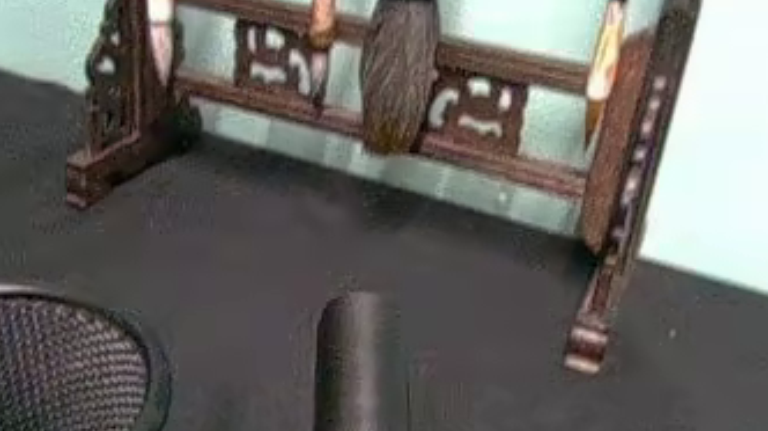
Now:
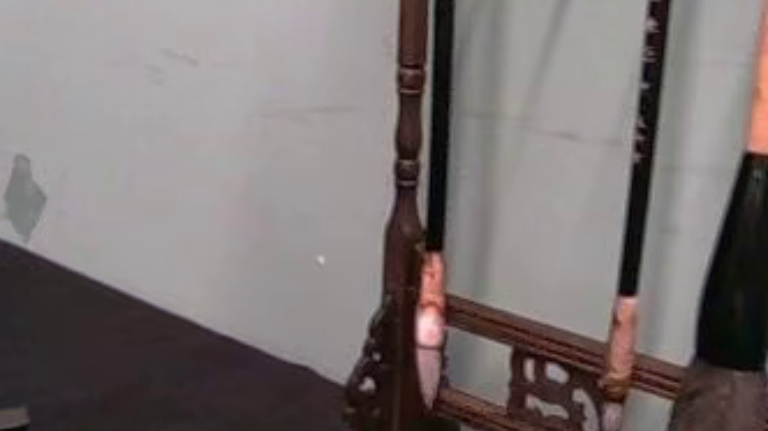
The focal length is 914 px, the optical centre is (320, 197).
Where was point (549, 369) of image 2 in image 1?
[268, 36]
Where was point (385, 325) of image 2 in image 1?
[120, 9]
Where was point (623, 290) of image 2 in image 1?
out of view
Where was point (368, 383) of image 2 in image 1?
[107, 63]
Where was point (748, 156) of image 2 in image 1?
out of view
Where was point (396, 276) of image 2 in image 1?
out of view
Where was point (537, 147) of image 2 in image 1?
out of view
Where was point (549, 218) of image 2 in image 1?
out of view
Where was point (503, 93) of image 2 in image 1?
out of view
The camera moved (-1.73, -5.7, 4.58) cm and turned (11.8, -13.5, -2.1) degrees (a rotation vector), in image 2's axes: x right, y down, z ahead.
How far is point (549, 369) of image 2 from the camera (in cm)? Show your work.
Same point in image 1: (268, 36)
Lens distortion: small
With the camera's turn undone = (268, 36) rotated by (-11.8, 13.5, 2.1) degrees = (488, 228)
Shift in y = 228 - 369 = -141 px
Pixels from centre = 228 - 197 = 31 px
Depth = (focal length · move down - pixels from centre · move ahead) / shift = (914 · (-5.7) - 31 · 4.58) / (-141) = (-5209.8 - 141.98) / (-141) = -5351.78 / (-141) = 38.0 cm
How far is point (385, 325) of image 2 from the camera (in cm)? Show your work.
Same point in image 1: (120, 9)
Lens distortion: small
With the camera's turn undone = (120, 9) rotated by (-11.8, 13.5, 2.1) degrees = (344, 200)
Shift in y = 200 - 325 = -125 px
Pixels from centre = 200 - 197 = 3 px
Depth = (focal length · move down - pixels from centre · move ahead) / shift = (914 · (-5.7) - 3 · 4.58) / (-125) = (-5209.8 - 13.74) / (-125) = -5223.54 / (-125) = 41.8 cm
